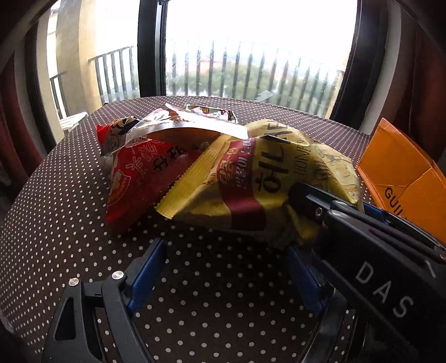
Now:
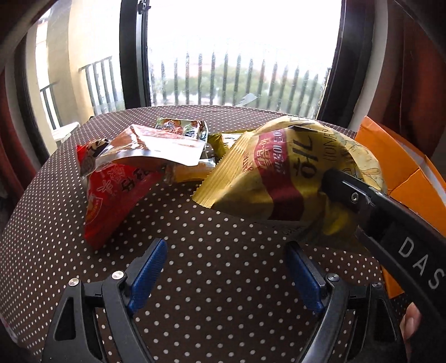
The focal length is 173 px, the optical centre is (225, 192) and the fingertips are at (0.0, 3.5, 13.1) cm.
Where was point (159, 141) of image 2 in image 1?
[201, 118]
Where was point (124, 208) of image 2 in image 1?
[154, 188]
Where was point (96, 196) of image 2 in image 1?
[124, 174]
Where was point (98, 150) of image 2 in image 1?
[126, 127]
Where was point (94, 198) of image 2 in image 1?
[122, 176]
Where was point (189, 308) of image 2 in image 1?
[196, 303]
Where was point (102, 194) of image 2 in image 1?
[131, 172]
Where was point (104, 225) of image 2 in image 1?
[131, 207]
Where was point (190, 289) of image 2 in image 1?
[198, 283]
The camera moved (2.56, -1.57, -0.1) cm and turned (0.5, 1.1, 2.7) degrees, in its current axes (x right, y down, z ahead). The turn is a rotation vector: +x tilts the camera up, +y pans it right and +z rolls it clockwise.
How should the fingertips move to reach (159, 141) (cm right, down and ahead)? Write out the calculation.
Match in image 1: (201, 118)
Lens distortion: too large to triangulate
Depth ≈ 14.1 cm
Right of the camera ≈ -5.9 cm
Down from the camera ≈ -4.5 cm
Offset = (right, down, depth) − fingertips = (-5.9, -4.5, 14.1) − (0.0, 3.5, 13.1) = (-5.9, -8.0, 1.0) cm
Is that point where the fingertips would close? no
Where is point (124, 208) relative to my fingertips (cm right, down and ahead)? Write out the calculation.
Match in image 1: (154, 188)
Lens distortion: too large to triangulate
Depth ≈ 15.6 cm
Right of the camera ≈ -10.6 cm
Down from the camera ≈ 1.6 cm
Offset = (right, down, depth) − fingertips = (-10.6, 1.6, 15.6) − (0.0, 3.5, 13.1) = (-10.6, -1.9, 2.5) cm
Is that point where the fingertips would close? no
